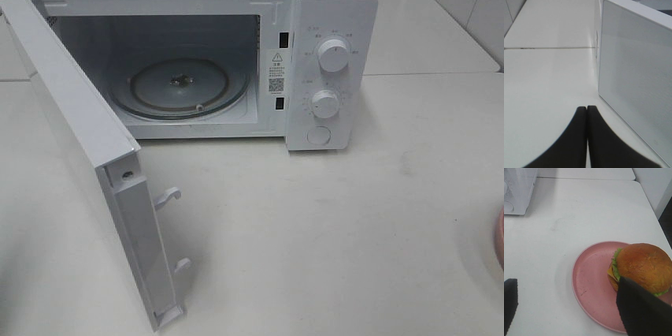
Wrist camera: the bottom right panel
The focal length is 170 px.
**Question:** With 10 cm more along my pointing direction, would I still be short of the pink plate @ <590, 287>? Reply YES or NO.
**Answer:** YES

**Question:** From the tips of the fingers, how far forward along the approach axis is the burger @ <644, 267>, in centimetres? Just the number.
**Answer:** 17

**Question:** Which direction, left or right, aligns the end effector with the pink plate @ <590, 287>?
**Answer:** right

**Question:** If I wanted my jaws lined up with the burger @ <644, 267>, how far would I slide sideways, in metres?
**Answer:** 0.14 right

